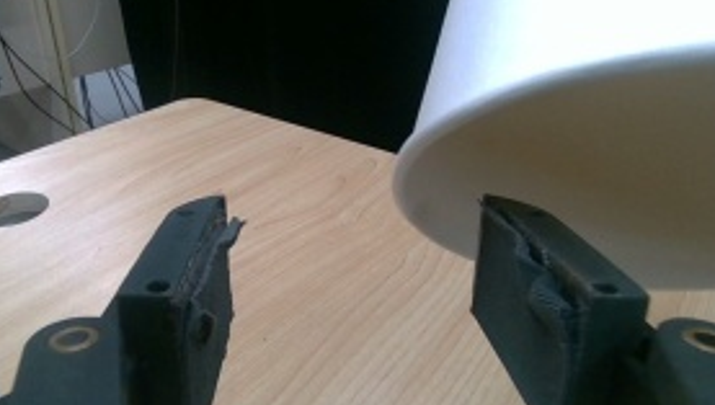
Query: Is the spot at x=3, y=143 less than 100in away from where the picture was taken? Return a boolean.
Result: True
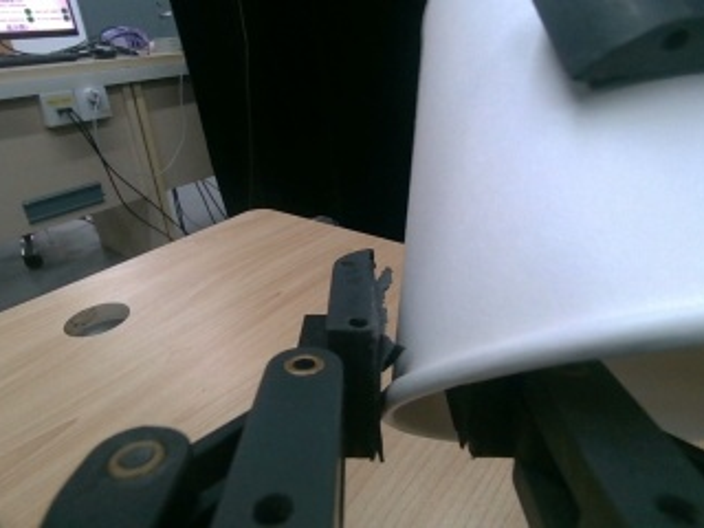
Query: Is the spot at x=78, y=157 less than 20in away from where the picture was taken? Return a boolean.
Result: False
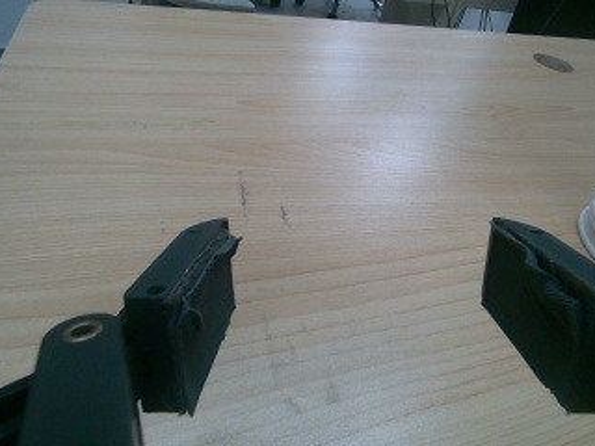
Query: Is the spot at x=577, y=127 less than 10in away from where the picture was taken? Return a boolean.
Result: False
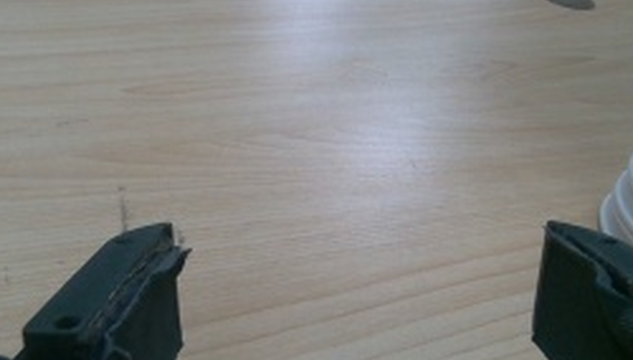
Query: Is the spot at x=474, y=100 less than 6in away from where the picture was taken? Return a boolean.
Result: False
